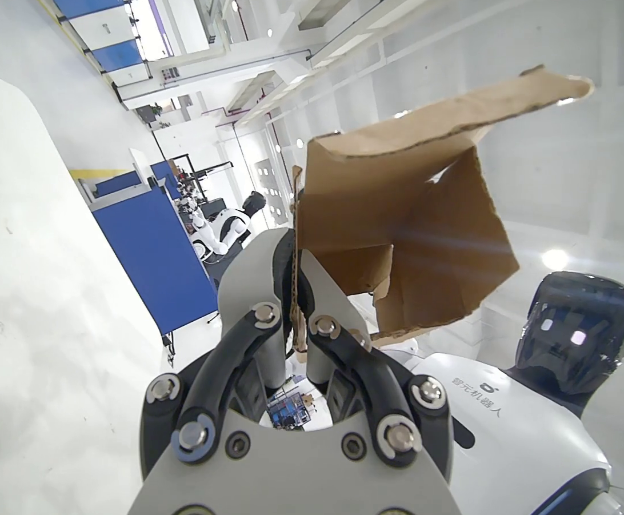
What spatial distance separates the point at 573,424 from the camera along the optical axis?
0.381 meters

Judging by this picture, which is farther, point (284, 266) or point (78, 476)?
point (78, 476)

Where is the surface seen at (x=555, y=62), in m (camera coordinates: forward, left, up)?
(3.004, -2.801, 2.240)

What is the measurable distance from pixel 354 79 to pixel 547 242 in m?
4.231

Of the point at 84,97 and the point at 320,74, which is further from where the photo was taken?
the point at 320,74

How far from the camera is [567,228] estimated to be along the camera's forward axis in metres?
3.672

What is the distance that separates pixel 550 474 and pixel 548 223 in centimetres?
468.1

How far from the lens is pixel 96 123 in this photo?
338.6 cm

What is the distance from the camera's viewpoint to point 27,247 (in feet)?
1.000

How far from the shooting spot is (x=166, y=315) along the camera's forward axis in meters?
1.160

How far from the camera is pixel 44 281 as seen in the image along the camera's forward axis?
0.312 m

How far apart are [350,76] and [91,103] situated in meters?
4.414

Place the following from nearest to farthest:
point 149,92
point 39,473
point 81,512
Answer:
point 39,473 < point 81,512 < point 149,92

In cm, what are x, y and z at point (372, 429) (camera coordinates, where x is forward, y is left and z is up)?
(6.3, -1.4, -3.9)

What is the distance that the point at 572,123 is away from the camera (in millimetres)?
3128

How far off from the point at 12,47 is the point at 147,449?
10.958 feet

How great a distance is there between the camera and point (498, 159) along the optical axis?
3.987m
